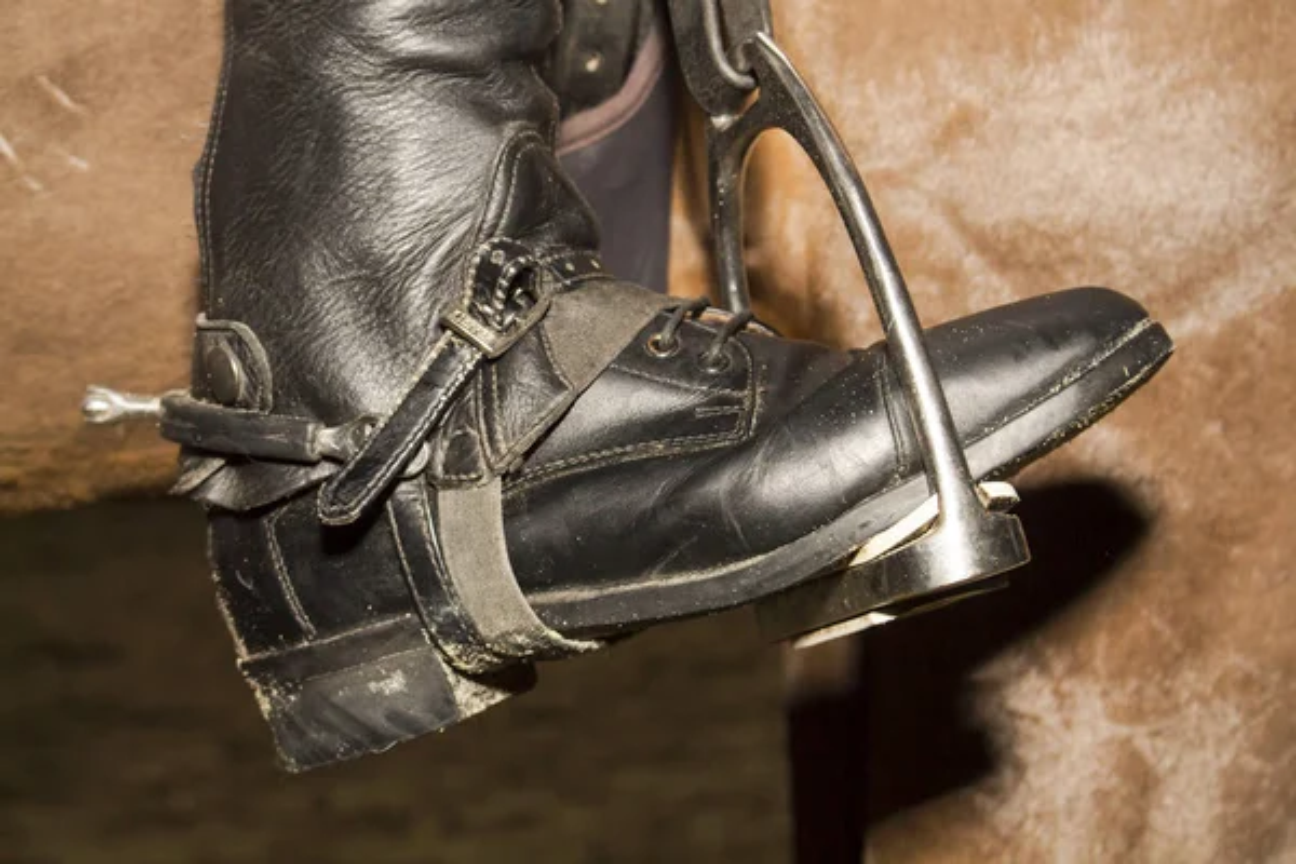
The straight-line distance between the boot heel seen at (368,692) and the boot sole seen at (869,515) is 7.1 inches.
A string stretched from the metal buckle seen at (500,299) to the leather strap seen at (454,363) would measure 0.9 inches.
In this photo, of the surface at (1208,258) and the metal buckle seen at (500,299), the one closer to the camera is the metal buckle seen at (500,299).
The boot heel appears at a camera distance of 35.8 inches.
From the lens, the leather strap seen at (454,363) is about 34.0 inches away.
